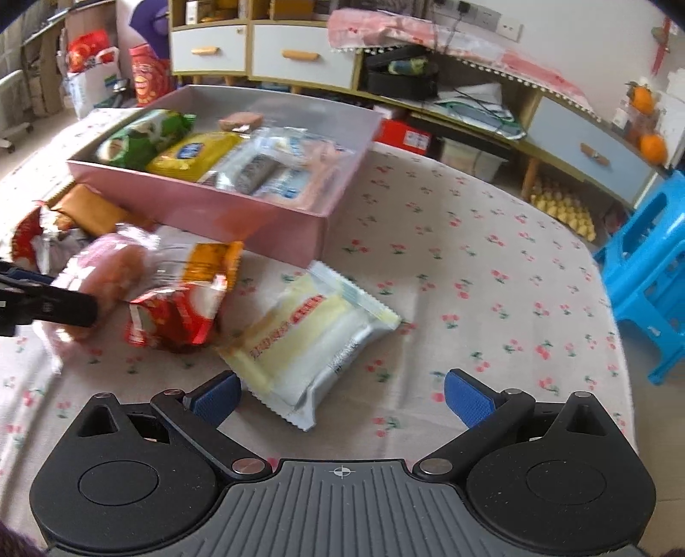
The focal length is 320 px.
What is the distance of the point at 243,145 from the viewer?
0.787 feet

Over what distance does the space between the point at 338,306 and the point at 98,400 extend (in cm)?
12.7

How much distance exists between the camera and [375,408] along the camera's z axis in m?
0.158

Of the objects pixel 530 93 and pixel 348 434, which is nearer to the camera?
pixel 348 434

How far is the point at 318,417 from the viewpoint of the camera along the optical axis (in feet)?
0.497

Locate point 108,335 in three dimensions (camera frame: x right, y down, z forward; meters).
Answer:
(-0.143, 0.024, 0.156)

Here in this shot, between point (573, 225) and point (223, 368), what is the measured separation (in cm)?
116.9

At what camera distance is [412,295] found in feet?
0.682

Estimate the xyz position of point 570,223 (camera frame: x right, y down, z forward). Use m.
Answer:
(0.790, -0.253, 0.894)

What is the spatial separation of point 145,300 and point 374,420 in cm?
13.4

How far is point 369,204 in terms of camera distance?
26.4cm

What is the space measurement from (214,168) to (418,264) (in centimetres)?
17.0

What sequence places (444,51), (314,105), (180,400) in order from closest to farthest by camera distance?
1. (180,400)
2. (314,105)
3. (444,51)

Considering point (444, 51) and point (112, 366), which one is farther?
point (444, 51)

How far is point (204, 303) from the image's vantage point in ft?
0.472

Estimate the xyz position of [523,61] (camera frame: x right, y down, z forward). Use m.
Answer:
(0.531, -0.690, 0.639)

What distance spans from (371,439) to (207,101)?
1.305 feet

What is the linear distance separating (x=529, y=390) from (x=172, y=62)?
4.795ft

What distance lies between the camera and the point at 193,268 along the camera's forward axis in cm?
18.2

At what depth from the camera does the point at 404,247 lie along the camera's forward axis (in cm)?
23.6

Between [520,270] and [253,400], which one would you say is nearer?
[253,400]

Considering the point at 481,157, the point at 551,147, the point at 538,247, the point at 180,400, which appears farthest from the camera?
the point at 481,157

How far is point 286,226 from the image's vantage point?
185 mm
